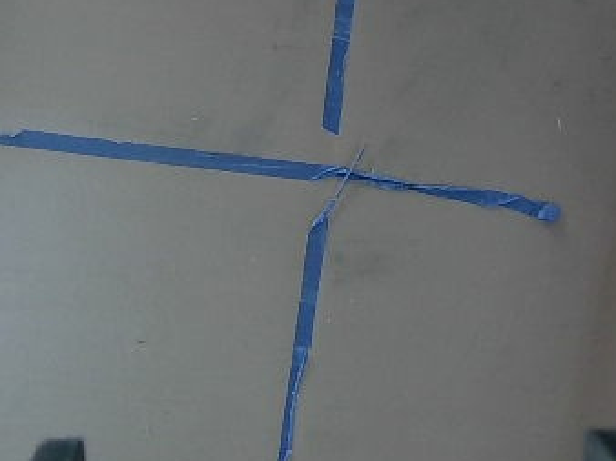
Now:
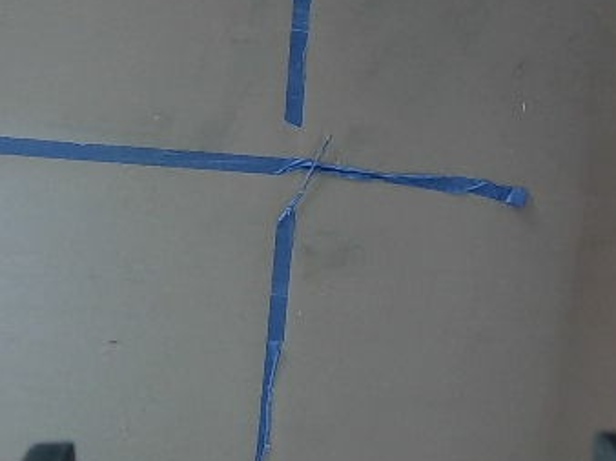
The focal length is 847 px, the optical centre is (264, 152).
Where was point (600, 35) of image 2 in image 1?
out of view
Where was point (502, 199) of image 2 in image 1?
[533, 214]
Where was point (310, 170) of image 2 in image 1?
[345, 177]
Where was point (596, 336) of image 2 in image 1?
out of view
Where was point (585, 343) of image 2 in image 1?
[610, 361]
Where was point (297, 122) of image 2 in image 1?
[335, 130]
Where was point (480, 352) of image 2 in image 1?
[505, 366]
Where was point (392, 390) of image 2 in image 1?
[417, 401]
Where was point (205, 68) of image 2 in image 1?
[245, 72]
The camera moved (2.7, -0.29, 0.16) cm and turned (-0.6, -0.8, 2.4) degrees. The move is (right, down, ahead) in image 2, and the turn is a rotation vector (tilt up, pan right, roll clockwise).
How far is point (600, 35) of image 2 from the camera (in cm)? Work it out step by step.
Same point in image 1: out of view, so can't triangulate
Depth ≈ 46.6 cm
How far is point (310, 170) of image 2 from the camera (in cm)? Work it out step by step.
Same point in image 1: (345, 177)
Lens distortion: small
Corrected for the turn = (345, 177) rotated by (0.6, 0.8, -2.4) degrees = (358, 164)
Disparity in x = 358 - 310 = 48 px
Pixels from centre = 358 - 264 = 94 px
Depth = (focal length × move right - pixels from centre × move ahead) / disparity = (847 × 2.7 - 94 × 0.16) / 48 = (2286.9 - 15.04) / 48 = 2271.86 / 48 = 47.3 cm
